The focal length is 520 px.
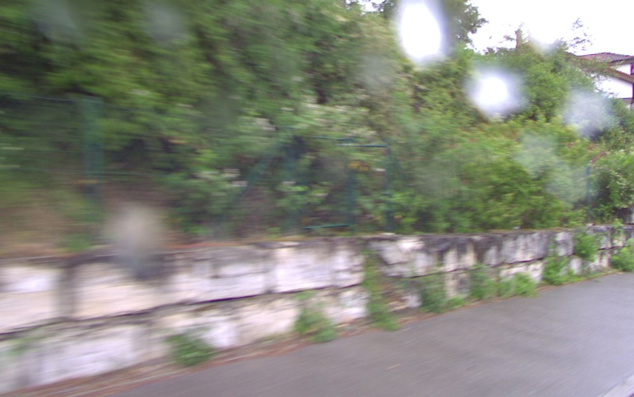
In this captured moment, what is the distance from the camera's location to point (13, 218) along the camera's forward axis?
4.23 m

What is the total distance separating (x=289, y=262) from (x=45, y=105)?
9.86 ft

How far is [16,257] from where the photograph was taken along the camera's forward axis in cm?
354

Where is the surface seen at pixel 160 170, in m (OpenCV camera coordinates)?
(-1.95, -0.33, 6.31)

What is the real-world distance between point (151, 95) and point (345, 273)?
2845 millimetres

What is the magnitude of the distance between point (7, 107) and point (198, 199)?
2.21m

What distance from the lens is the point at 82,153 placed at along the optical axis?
5078 mm

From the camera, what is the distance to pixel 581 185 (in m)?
12.6

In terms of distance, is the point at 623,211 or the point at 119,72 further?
the point at 623,211

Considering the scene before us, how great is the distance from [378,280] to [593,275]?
5871mm

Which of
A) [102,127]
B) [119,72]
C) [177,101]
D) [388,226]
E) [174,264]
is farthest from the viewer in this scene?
[388,226]

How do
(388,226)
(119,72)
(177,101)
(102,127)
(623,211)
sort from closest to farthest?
(102,127) < (119,72) < (177,101) < (388,226) < (623,211)

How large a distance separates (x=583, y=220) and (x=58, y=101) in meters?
12.1

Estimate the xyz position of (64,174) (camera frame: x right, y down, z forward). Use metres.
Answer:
(-2.58, -0.24, 5.13)

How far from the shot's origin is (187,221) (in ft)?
18.1

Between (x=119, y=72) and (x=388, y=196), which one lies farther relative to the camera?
(x=388, y=196)

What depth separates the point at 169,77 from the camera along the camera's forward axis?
572 centimetres

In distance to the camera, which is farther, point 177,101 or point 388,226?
point 388,226

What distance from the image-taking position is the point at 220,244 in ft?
16.0

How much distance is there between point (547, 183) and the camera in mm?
9697

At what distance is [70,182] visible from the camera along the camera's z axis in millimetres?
5059

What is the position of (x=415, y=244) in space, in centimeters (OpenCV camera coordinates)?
(128, 58, 683)

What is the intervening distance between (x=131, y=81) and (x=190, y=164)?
3.57 feet
